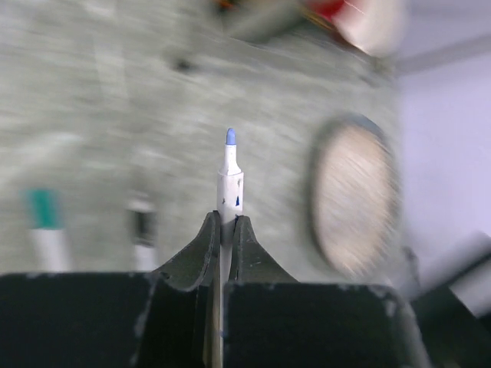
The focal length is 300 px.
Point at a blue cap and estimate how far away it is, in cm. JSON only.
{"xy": [43, 206], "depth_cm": 22.4}
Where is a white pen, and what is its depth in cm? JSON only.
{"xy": [231, 175], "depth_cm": 13.8}
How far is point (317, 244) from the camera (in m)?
0.459
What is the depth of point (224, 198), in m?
0.140
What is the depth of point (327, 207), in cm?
46.1
